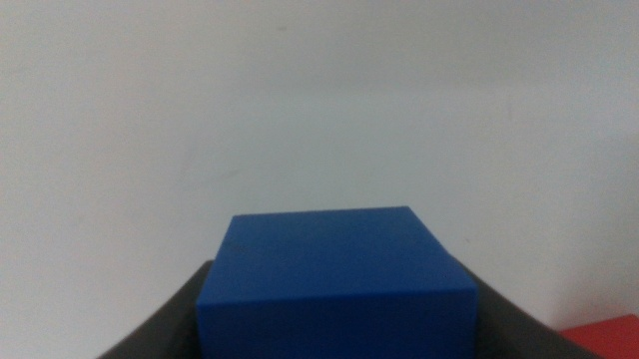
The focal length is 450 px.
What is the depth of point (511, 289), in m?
0.23
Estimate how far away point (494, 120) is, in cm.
21.6
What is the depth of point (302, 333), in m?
0.09
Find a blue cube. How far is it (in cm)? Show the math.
Pixel: (334, 279)
Opposite edges: (204, 283), (474, 283)
Size in pixels = 474 - 204 = 270 px
True size ≈ 5.8 cm
Depth = focal length × true size / size in pixels = 450 × 5.8 / 270 = 9.7 cm
